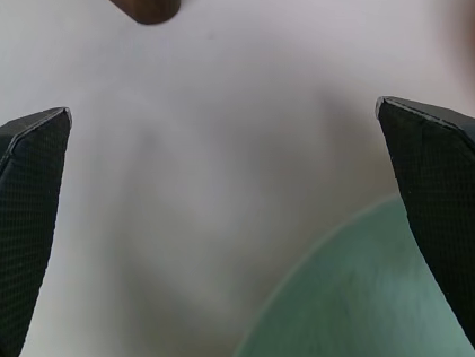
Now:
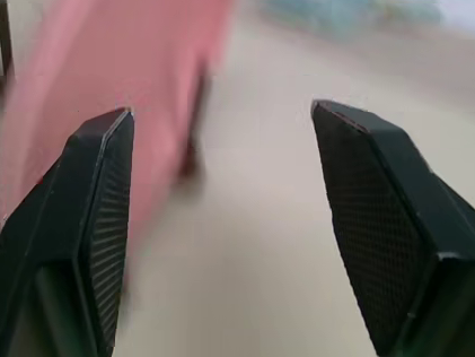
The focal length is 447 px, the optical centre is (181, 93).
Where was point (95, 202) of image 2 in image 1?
on the gripper
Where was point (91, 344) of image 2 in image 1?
on the gripper
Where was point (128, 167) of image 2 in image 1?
on the gripper
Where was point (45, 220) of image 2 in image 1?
on the gripper
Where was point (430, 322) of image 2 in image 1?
on the gripper
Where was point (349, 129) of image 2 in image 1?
on the gripper
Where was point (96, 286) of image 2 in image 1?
on the gripper
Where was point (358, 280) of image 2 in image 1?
on the gripper
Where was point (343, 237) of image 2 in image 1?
on the gripper
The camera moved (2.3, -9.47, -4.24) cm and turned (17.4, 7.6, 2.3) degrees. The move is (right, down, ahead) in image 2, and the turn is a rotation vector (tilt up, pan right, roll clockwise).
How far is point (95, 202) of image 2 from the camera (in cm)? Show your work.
In image 1: it moves with the camera, so can't triangulate
Depth ≈ 6.7 cm
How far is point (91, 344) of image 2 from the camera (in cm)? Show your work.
In image 1: it moves with the camera, so can't triangulate
Depth ≈ 6.7 cm
